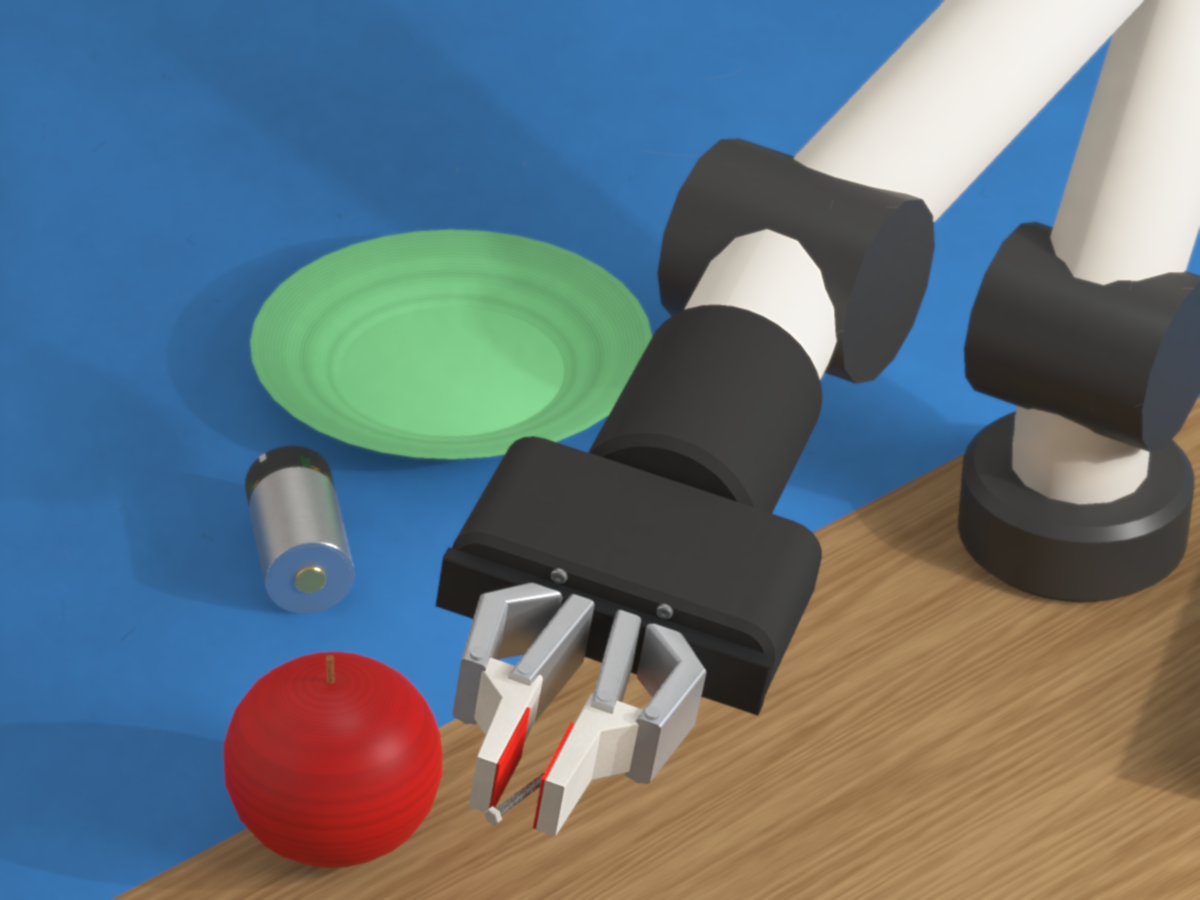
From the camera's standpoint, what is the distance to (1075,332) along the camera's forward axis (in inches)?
58.25

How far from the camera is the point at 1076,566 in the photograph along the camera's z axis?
4.984ft

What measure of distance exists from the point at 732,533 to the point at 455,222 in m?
0.490

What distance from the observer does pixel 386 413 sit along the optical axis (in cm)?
161.7

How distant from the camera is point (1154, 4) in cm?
147.2

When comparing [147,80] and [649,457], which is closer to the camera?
[649,457]

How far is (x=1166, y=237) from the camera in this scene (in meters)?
1.483

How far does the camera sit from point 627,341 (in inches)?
64.53

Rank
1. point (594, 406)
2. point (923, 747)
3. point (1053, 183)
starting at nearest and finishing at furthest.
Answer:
1. point (923, 747)
2. point (594, 406)
3. point (1053, 183)

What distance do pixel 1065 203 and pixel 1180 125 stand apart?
5.2cm

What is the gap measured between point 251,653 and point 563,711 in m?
0.118

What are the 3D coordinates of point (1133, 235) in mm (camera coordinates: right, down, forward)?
(191, -77, 1480)

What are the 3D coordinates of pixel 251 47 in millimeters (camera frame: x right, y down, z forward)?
(-156, -180, 1848)

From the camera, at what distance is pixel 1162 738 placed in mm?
1471

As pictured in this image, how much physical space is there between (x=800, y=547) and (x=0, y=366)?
483 mm

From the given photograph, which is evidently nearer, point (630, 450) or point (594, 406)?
point (630, 450)

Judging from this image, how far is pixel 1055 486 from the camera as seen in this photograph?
1.523m
